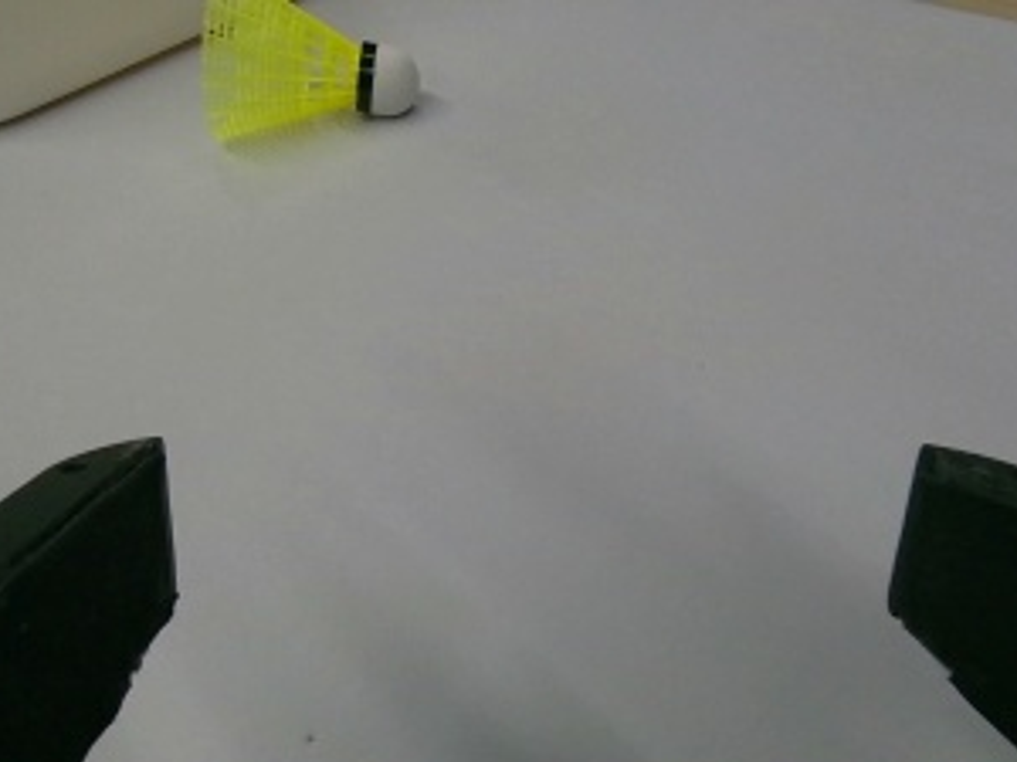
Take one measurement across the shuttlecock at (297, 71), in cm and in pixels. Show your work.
Actual span ≈ 8.2 cm
Edges: (205, 71), (415, 71)
Span in pixels = 415 - 205 = 210 px
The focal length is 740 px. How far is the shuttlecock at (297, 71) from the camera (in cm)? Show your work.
Depth = focal length · actual span / span in pixels = 740 · 8.2 / 210 = 28.9 cm
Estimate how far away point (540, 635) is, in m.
0.154
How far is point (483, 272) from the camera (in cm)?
23.2
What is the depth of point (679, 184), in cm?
25.3
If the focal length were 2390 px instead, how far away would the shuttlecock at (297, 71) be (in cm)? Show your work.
Depth = focal length · actual span / span in pixels = 2390 · 8.2 / 210 = 93.3 cm
